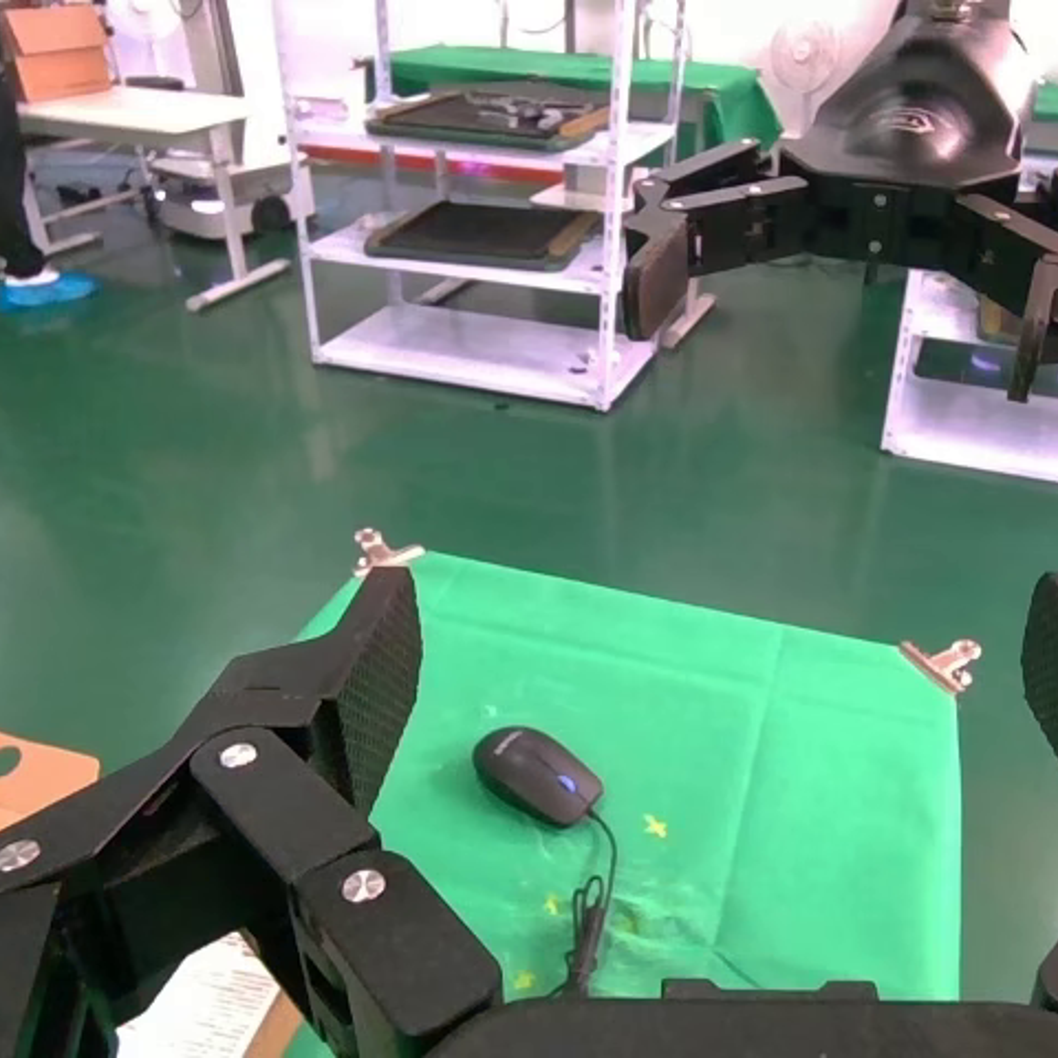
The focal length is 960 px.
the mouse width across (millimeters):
55
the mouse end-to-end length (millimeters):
99
